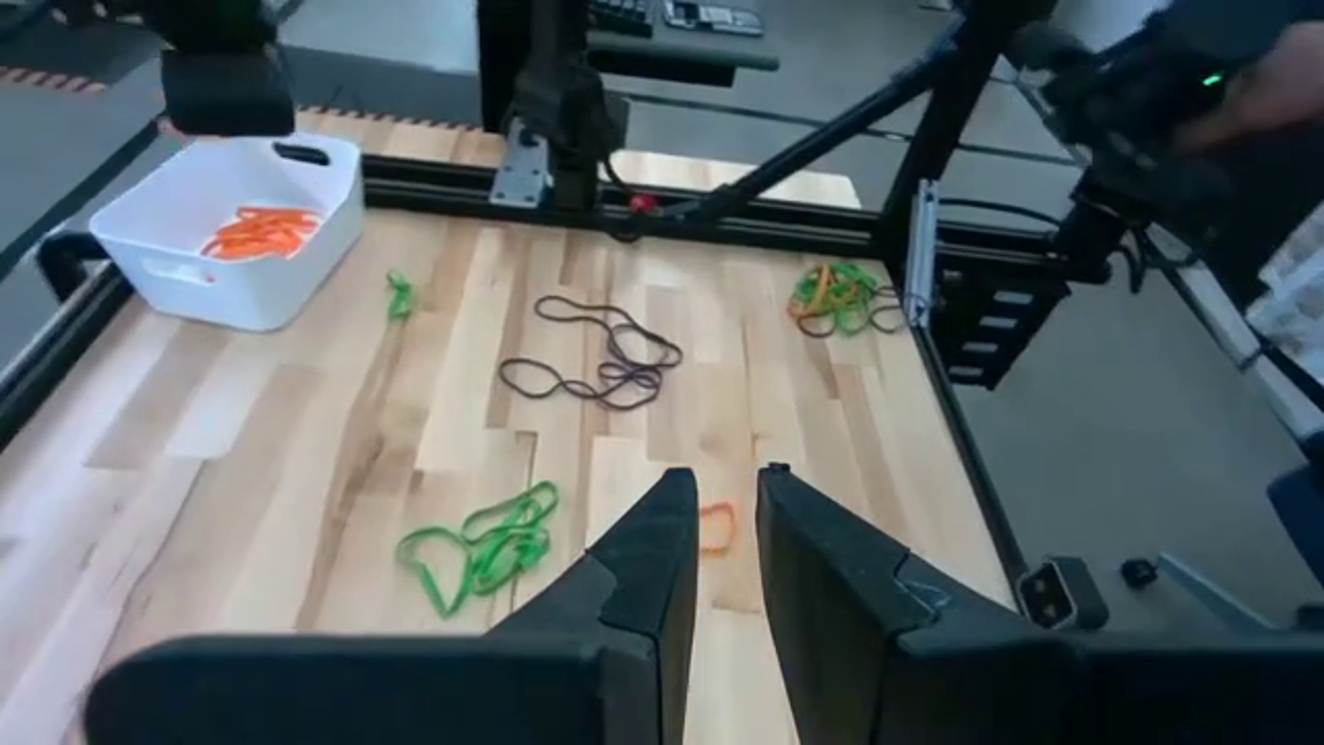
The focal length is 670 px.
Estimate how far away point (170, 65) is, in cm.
36.0
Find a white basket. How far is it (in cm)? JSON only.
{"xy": [228, 174], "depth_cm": 64.0}
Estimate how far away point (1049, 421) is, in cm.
190.9
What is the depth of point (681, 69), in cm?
98.9
